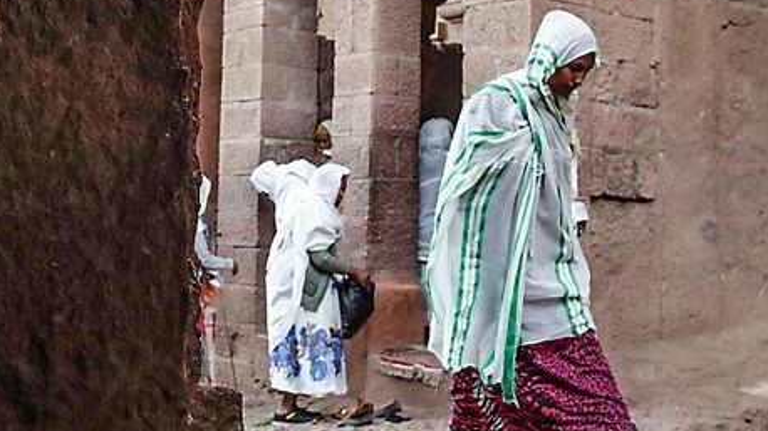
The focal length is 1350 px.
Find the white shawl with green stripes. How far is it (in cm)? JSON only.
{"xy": [505, 210], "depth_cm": 459.1}
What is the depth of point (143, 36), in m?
2.424
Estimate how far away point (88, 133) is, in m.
2.303
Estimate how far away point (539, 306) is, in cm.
448.8
